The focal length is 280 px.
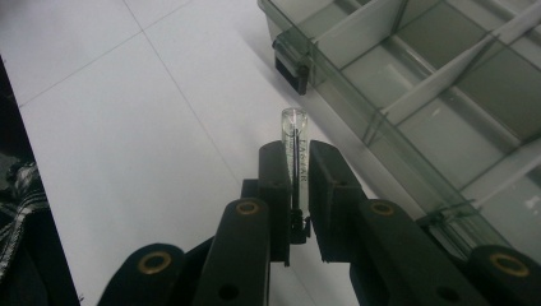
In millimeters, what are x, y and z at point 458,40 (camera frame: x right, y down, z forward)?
(93, -56, 136)

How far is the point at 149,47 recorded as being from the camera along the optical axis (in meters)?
0.202

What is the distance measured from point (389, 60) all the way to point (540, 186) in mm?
100

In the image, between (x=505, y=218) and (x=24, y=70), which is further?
(x=24, y=70)

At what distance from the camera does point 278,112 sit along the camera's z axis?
17.0cm

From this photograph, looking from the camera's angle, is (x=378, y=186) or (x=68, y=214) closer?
(x=378, y=186)

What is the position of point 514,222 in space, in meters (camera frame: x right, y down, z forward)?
(0.118, 0.034, 0.133)

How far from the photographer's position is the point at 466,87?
0.492ft

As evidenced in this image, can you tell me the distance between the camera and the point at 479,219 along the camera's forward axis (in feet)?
0.326

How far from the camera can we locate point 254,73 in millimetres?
182

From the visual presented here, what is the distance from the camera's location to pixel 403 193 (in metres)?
0.145

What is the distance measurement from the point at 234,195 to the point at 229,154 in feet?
0.082

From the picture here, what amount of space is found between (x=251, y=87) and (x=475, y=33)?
0.390ft

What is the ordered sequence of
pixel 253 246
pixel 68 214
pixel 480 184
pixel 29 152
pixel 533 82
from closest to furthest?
1. pixel 253 246
2. pixel 533 82
3. pixel 480 184
4. pixel 68 214
5. pixel 29 152

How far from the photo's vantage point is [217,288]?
0.047 metres

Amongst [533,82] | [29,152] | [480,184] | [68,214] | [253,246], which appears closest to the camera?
[253,246]

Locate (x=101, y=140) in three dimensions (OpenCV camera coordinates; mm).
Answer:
(-111, -8, 182)

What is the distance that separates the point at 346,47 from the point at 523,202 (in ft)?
0.386

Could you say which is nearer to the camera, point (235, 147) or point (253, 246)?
point (253, 246)

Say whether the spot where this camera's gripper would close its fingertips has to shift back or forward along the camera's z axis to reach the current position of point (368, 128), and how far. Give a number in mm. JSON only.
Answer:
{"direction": "forward", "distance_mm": 18}

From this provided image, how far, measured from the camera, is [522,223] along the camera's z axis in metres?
0.132

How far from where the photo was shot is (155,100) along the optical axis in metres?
0.186

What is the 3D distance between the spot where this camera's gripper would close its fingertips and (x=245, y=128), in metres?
0.066

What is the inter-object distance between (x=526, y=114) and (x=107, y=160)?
0.231 metres

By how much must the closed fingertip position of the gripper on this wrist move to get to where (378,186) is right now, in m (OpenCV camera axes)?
(0.049, 0.012, 0.036)

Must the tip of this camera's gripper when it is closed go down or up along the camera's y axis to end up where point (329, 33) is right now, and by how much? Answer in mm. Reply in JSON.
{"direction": "up", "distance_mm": 65}

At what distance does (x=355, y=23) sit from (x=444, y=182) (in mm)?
89
